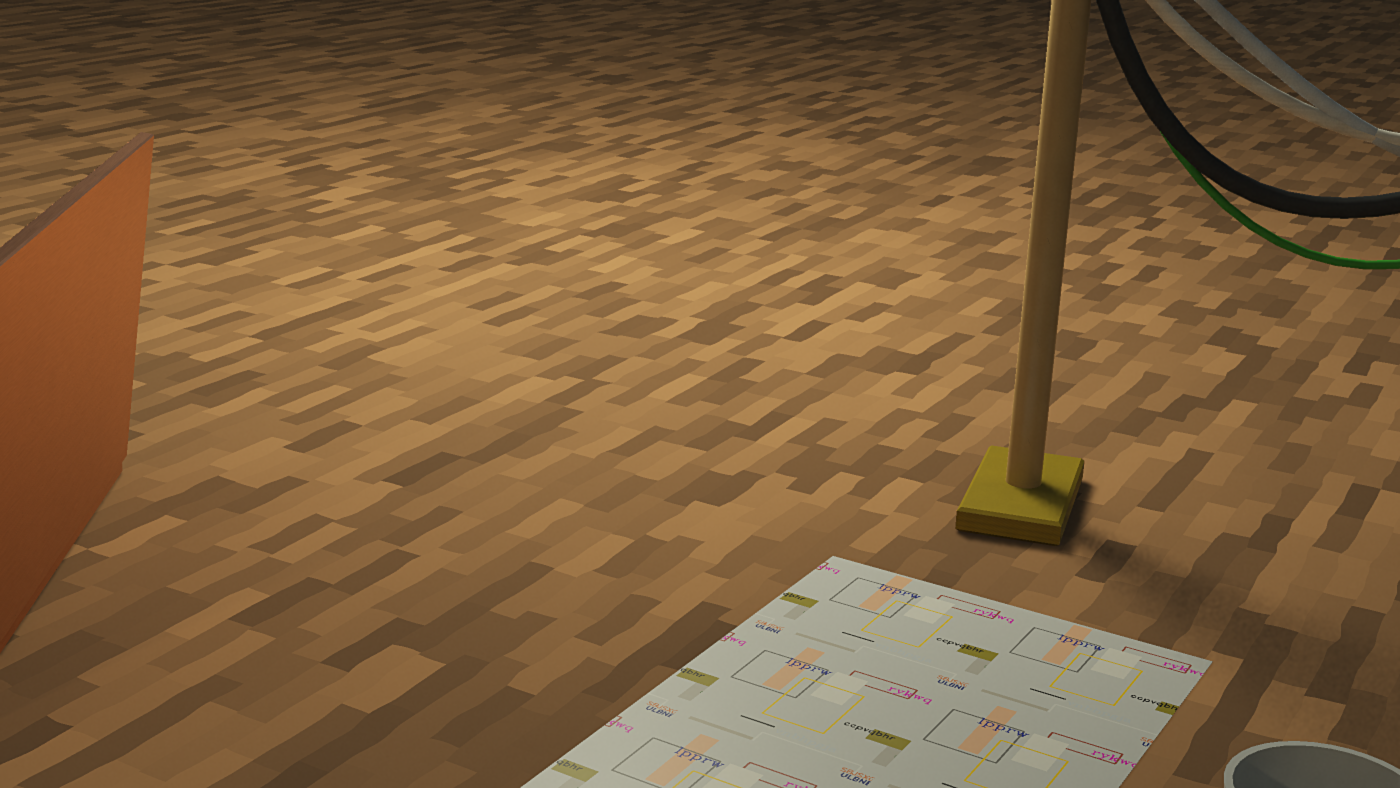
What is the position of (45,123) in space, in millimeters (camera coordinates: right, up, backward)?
(-731, 302, -1993)

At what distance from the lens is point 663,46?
2.656 metres

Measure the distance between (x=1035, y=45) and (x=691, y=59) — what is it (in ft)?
1.927

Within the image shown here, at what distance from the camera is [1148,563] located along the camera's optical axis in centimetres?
98.1

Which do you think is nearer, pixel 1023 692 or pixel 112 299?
pixel 1023 692

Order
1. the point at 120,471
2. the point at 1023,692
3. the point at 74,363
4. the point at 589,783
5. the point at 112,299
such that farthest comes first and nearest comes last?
the point at 120,471
the point at 112,299
the point at 74,363
the point at 1023,692
the point at 589,783

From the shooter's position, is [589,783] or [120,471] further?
[120,471]

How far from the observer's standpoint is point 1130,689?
0.845m

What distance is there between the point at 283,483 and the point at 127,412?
9.9 cm

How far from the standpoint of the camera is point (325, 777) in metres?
0.752

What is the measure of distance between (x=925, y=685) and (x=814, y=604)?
95 mm

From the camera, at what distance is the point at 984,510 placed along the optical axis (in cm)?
100.5

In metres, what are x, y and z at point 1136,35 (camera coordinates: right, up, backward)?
(0.715, 0.587, -2.923)

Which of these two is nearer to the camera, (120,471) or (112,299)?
(112,299)

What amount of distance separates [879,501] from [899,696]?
0.233 meters

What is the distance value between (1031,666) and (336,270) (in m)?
0.800

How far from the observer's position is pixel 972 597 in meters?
0.933

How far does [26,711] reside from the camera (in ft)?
2.609

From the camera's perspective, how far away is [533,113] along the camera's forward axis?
2.137m

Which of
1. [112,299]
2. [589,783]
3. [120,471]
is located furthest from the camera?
[120,471]

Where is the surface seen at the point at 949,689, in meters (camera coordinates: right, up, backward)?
(0.117, -0.139, -0.840)

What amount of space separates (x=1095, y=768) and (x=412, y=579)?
0.364m

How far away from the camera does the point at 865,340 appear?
4.401 ft
